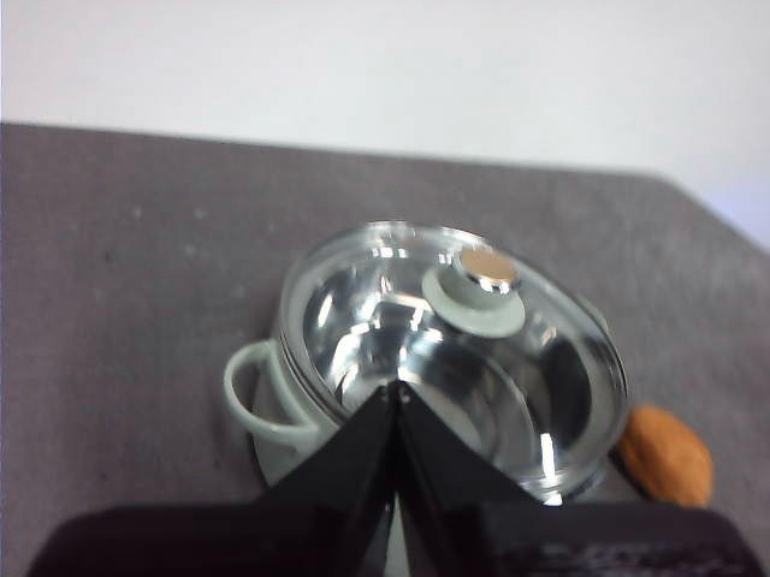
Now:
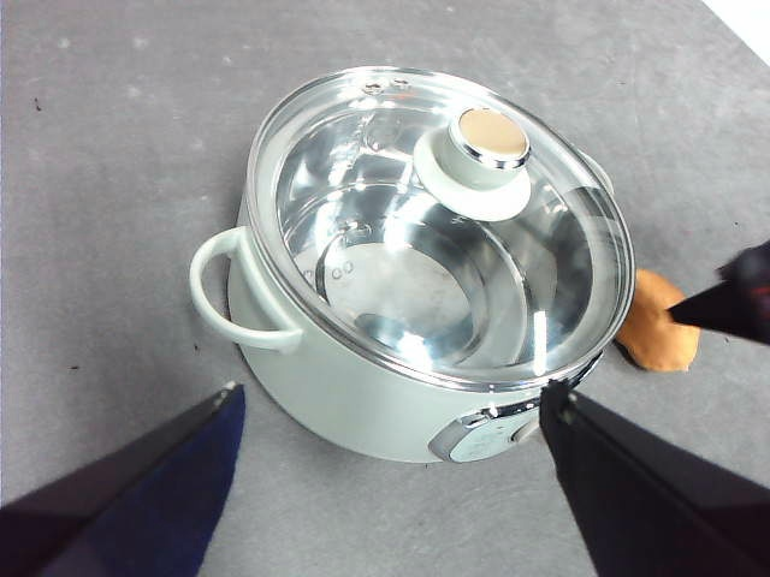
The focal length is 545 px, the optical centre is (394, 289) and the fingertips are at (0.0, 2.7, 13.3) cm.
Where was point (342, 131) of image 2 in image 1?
[363, 276]
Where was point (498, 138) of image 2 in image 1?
[493, 267]
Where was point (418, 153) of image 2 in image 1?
[426, 284]
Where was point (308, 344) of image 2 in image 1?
[322, 439]
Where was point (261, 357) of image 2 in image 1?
[277, 459]
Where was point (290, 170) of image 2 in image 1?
[318, 301]
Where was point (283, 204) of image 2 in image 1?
[309, 328]
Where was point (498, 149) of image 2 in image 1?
[494, 276]
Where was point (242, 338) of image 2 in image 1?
[264, 431]
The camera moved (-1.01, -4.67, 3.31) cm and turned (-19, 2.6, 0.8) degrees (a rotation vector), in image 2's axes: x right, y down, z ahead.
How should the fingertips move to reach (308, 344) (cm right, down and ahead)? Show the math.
Match in image 1: (322, 439)
Lens distortion: small
Without the rotation = (322, 439) rotated by (19, -2.6, -0.8) degrees = (300, 256)
Parallax in y = 256 - 344 = -88 px
Pixels from centre = 256 - 289 = -33 px
Depth = (focal length * move down - pixels from centre * move ahead) / parallax = (545 * (-4.67) - (-33) * 3.31) / (-88) = (-2545.15 - (-109.23)) / (-88) = -2435.92 / (-88) = 27.7 cm
Right of the camera = (x - centre x) * depth / focal length = (308 - 394) * 27.7 / 545 = -4.4 cm
Down from the camera = (y - centre y) * depth / focal length = (344 - 289) * 27.7 / 545 = 2.8 cm
Offset = (right, down, depth) - fingertips = (-4.4, 2.8, 27.7) - (0.0, 2.7, 13.3) = (-4.4, 0.1, 14.4) cm
Between the fingers? no
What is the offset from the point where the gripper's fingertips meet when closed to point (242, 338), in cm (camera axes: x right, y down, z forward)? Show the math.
Match in image 1: (264, 431)
Lens distortion: small
Without the rotation = (264, 431) rotated by (19, -2.6, -0.8) degrees = (242, 250)
Parallax in y = 250 - 338 = -88 px
Pixels from centre = 250 - 289 = -39 px
Depth = (focal length * move down - pixels from centre * move ahead) / parallax = (545 * (-4.67) - (-39) * 3.31) / (-88) = (-2545.15 - (-129.09)) / (-88) = -2416.06 / (-88) = 27.5 cm
Right of the camera = (x - centre x) * depth / focal length = (242 - 394) * 27.5 / 545 = -7.7 cm
Down from the camera = (y - centre y) * depth / focal length = (338 - 289) * 27.5 / 545 = 2.5 cm
Offset = (right, down, depth) - fingertips = (-7.7, 2.5, 27.5) - (0.0, 2.7, 13.3) = (-7.7, -0.2, 14.2) cm
Between the fingers? no
